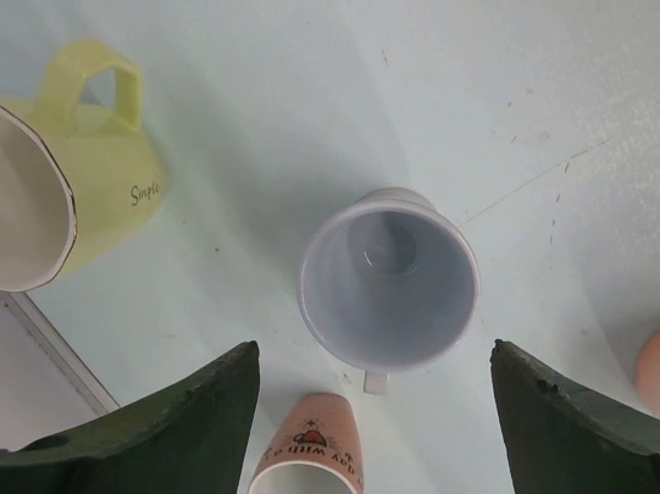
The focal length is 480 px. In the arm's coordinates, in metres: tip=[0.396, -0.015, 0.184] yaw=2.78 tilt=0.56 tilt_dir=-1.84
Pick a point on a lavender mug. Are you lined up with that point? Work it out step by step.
Lavender mug: pixel (389, 284)
Spot straight below the gripper: (389, 238)
Offset right in the image: about 0.000 m
Offset up in the image: about -0.026 m
Image right, in the arm's axes = (cos(yaw), sin(yaw)) = (cos(2.78), sin(2.78)) = (-0.935, 0.354)
Image up, in the arm's axes = (-sin(yaw), cos(yaw)) = (-0.354, -0.935)
Move = offset right * image right + offset up * image up = 0.000 * (-0.935, 0.354) + (-0.026) * (-0.354, -0.935) = (0.009, 0.024) m
New position = tip + move = (0.396, -0.015) + (0.009, 0.024) = (0.405, 0.009) m
Distance to move = sqrt(0.009^2 + 0.024^2) = 0.026 m
Lined up (within 0.02 m)? 0.026 >= 0.02, so no
